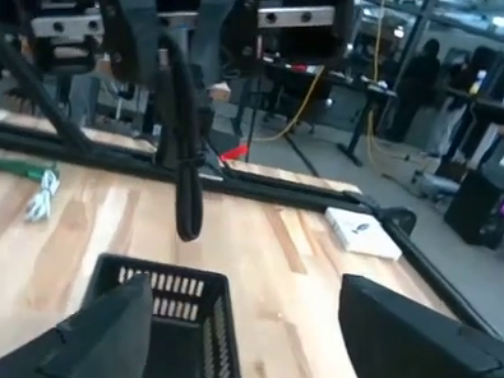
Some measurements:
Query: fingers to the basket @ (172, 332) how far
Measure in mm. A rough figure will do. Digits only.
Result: 267
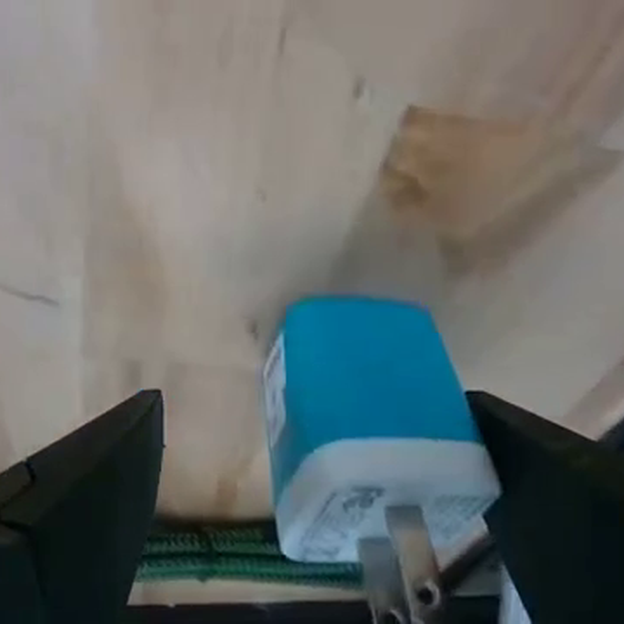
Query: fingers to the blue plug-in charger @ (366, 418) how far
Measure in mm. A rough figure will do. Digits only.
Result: 25
